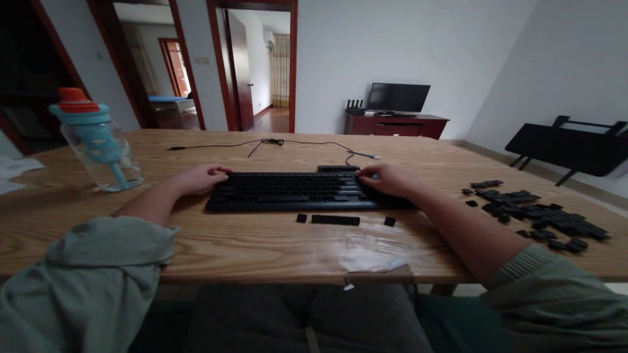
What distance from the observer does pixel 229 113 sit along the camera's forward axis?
2.570 m

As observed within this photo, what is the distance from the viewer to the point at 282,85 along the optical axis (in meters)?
5.873

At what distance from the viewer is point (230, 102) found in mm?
2475

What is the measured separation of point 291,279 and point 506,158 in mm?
3121

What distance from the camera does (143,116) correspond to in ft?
8.602

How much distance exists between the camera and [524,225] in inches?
14.93

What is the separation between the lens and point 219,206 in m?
0.373

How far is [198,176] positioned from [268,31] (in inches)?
215.74

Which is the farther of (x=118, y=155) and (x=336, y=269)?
(x=118, y=155)

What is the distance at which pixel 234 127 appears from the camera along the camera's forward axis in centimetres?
279.3

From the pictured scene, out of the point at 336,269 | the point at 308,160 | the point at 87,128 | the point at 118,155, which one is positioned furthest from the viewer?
the point at 308,160

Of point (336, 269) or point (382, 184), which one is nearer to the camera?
point (336, 269)

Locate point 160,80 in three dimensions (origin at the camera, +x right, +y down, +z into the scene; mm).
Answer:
(-4289, -3554, 5203)

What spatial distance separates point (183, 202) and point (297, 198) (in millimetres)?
211

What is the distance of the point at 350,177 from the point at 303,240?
0.215 m

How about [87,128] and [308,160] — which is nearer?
[87,128]

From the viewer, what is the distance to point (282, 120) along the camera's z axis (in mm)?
5875

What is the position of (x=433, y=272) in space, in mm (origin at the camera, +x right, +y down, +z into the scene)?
(154, 162, 288)

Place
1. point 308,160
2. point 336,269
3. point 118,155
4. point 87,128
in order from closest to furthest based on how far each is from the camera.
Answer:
point 336,269 → point 87,128 → point 118,155 → point 308,160

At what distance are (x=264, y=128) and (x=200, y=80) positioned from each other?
8.688 ft

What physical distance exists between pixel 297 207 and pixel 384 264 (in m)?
0.174

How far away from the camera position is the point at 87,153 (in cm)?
34.9

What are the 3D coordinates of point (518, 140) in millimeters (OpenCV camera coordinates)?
(2231, -525, 2245)
